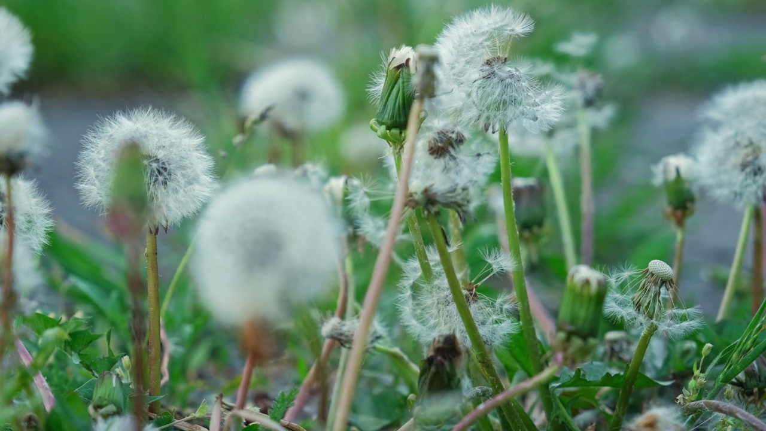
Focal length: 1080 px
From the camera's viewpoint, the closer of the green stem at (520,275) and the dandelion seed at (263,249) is the dandelion seed.
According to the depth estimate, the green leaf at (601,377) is 372 millimeters from the camera.
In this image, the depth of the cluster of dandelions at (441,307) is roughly 372 millimeters.
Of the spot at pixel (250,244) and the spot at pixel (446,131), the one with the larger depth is the spot at pixel (446,131).
